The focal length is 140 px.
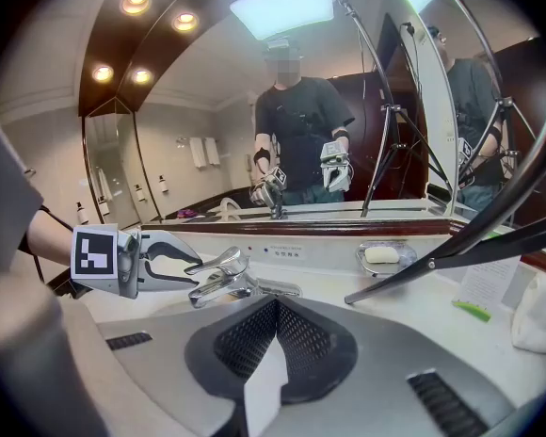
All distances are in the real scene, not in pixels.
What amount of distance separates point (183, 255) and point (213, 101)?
2222 millimetres

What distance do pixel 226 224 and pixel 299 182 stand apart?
1.948ft

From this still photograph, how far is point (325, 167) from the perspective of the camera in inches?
19.15

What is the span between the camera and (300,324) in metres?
0.067

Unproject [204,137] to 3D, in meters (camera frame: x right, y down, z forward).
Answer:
(-0.888, -1.058, 1.615)

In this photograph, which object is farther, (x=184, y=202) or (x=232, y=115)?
(x=232, y=115)

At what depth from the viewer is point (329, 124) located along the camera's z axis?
2.159ft

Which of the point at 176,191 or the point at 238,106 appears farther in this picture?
the point at 238,106

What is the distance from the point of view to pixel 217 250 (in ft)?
1.536

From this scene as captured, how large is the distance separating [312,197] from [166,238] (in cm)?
80.0

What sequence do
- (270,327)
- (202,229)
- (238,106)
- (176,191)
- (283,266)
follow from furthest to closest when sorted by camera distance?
(238,106) > (176,191) > (202,229) > (283,266) > (270,327)

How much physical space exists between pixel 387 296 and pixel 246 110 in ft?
7.165

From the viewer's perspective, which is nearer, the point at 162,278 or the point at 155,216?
the point at 162,278

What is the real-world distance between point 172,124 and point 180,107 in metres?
0.271

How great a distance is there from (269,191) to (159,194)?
1.347 meters

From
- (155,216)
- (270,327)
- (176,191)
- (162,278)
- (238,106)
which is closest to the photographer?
(270,327)

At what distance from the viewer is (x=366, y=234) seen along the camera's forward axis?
24.2cm

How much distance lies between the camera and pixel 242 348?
0.060 metres

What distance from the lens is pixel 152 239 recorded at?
0.195 m

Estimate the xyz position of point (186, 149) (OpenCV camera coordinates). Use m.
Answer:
(-0.998, -0.803, 1.423)

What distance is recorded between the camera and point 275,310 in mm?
92

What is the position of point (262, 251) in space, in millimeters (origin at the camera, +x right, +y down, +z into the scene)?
(-30, 91, 381)

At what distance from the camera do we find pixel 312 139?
0.721 meters
